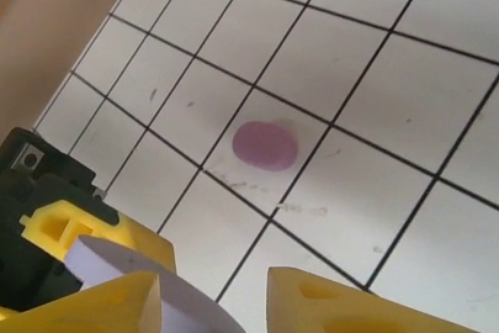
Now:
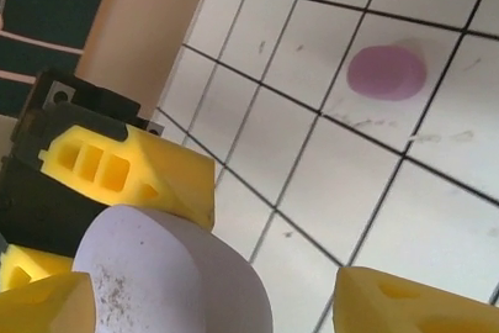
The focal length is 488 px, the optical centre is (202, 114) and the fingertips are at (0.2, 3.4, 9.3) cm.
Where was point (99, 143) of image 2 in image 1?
[88, 222]
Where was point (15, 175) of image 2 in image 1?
out of view
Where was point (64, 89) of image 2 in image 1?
[35, 152]
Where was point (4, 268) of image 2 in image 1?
out of view
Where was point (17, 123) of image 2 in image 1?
out of view
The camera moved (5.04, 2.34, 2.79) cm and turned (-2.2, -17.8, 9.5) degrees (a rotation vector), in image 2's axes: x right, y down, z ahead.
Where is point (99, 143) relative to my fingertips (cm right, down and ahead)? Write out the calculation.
In image 1: (88, 222)
Lens distortion: small
With the camera's turn undone = (88, 222) rotated by (2.2, 17.8, -9.5) degrees = (259, 205)
Disparity in x = 259 - 99 = 160 px
Pixels from centre = 259 - 202 = 57 px
Depth = (focal length * move right - pixels from centre * move ahead) / disparity = (488 * 5.04 - 57 * 2.79) / 160 = (2459.52 - 159.03) / 160 = 2300.49 / 160 = 14.4 cm
Right of the camera = (x - centre x) * depth / focal length = (99 - 202) * 14.4 / 488 = -3.0 cm
Down from the camera = (y - centre y) * depth / focal length = (143 - 114) * 14.4 / 488 = 0.9 cm
From the fingertips = (right, down, depth) - fingertips = (-3.0, 0.9, 14.4) - (0.2, 3.4, 9.3) = (-3.2, -2.5, 5.1) cm
If I closed now, would that point be between the fingertips? no
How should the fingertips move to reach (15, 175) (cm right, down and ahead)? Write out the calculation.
In image 1: out of view, so can't triangulate
Estimated depth: about 18.5 cm
Right of the camera = (x - centre x) * depth / focal length = (15 - 202) * 18.5 / 488 = -7.1 cm
Down from the camera = (y - centre y) * depth / focal length = (175 - 114) * 18.5 / 488 = 2.3 cm
From the fingertips = (right, down, depth) - fingertips = (-7.1, 2.3, 18.5) - (0.2, 3.4, 9.3) = (-7.3, -1.1, 9.2) cm
If I closed now, would that point be between the fingertips? no
